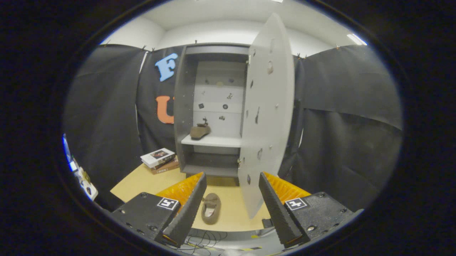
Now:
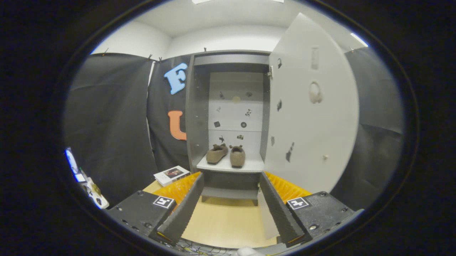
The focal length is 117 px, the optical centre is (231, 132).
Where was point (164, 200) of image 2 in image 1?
on the gripper
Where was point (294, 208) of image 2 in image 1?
on the gripper
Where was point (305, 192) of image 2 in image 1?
on the gripper
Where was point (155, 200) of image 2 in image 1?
on the gripper
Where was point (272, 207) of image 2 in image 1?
on the gripper
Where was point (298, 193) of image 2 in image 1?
on the gripper
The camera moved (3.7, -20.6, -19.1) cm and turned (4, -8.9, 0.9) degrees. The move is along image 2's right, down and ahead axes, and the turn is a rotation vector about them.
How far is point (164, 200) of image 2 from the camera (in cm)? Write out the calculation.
Same point in image 1: it moves with the camera, so can't triangulate
Depth ≈ 6.7 cm
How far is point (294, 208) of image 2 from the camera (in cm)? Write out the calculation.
Same point in image 1: it moves with the camera, so can't triangulate
Depth ≈ 6.0 cm
